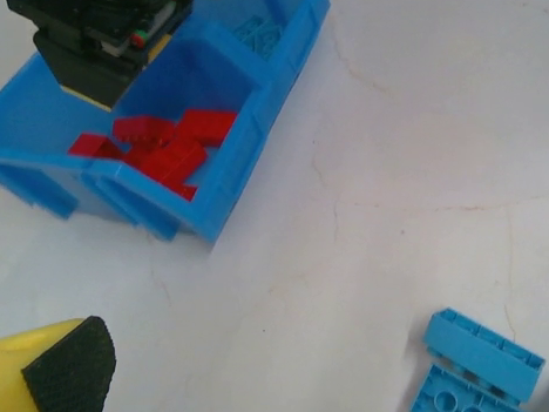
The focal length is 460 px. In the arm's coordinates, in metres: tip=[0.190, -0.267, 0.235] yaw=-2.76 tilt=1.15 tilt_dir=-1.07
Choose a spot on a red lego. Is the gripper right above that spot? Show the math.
Red lego: pixel (207, 126)
Spot straight below the gripper: below the picture
Offset right in the picture ~ -0.179 m
Offset up in the picture ~ 0.292 m
Picture right, in the arm's axes = (cos(yaw), sin(yaw)) = (cos(-2.76), sin(-2.76)) = (-0.928, -0.372)
Picture up, in the arm's axes = (-sin(yaw), cos(yaw)) = (0.372, -0.928)
Move = offset right * picture right + offset up * picture up = -0.179 * (-0.928, -0.372) + 0.292 * (0.372, -0.928) = (0.275, -0.204) m
New position = tip + move = (0.190, -0.267) + (0.275, -0.204) = (0.465, -0.471) m
Distance to move = sqrt(0.275**2 + (-0.204)**2) = 0.342 m
Lined up (within 0.02 m)? 0.342 >= 0.02, so no
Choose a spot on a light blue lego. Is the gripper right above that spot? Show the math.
Light blue lego: pixel (507, 369)
Spot straight below the gripper: below the picture
Offset right in the picture ~ 0.046 m
Offset up in the picture ~ 0.042 m
Picture right, in the arm's axes = (cos(yaw), sin(yaw)) = (cos(-2.76), sin(-2.76)) = (-0.928, -0.372)
Picture up, in the arm's axes = (-sin(yaw), cos(yaw)) = (0.372, -0.928)
Move = offset right * picture right + offset up * picture up = 0.046 * (-0.928, -0.372) + 0.042 * (0.372, -0.928) = (-0.027, -0.056) m
New position = tip + move = (0.190, -0.267) + (-0.027, -0.056) = (0.163, -0.323) m
Distance to move = sqrt((-0.027)**2 + (-0.056)**2) = 0.062 m
Lined up (within 0.02 m)? 0.062 >= 0.02, so no
